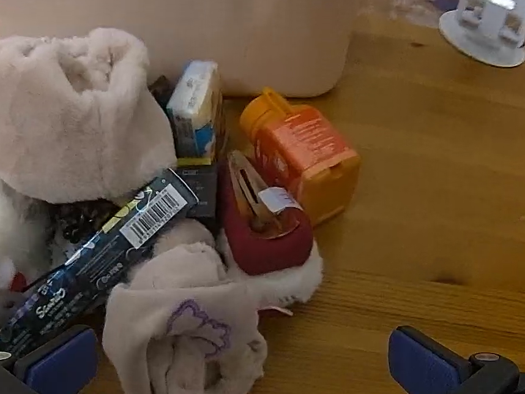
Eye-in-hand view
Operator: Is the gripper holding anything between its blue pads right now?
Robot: No, there's nothing between the pads.
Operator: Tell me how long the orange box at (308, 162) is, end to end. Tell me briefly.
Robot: The longest side of the orange box at (308, 162) is approximately 0.088 m.
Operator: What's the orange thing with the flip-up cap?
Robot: It's a small plastic bottle with a printed label.
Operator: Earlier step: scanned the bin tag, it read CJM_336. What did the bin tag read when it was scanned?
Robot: CJM_336
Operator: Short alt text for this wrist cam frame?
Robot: Assorted items piled on a wooden table
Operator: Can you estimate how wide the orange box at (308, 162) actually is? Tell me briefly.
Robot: The orange box at (308, 162) is roughly 0.050 m across.
